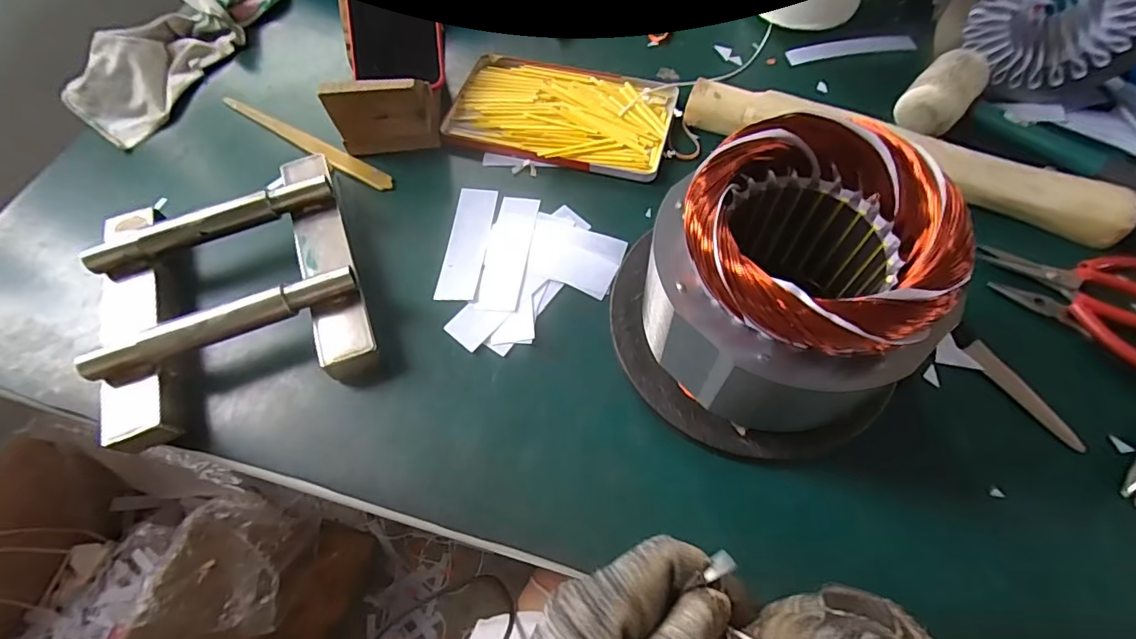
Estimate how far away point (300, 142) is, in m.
0.465
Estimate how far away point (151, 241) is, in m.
0.357
